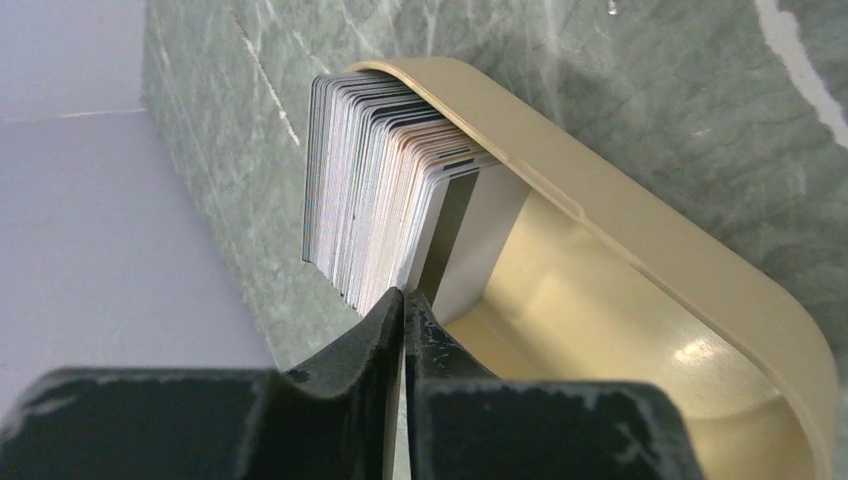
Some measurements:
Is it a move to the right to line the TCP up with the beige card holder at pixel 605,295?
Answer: yes
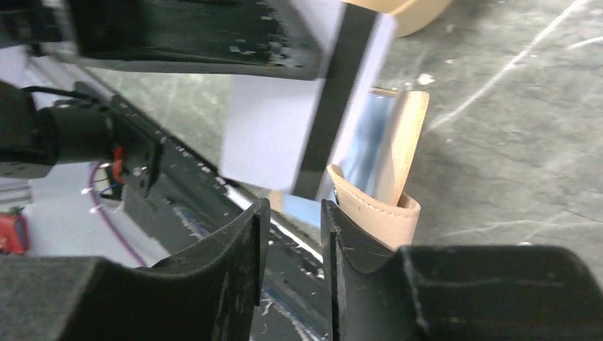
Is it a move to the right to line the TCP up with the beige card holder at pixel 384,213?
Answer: yes
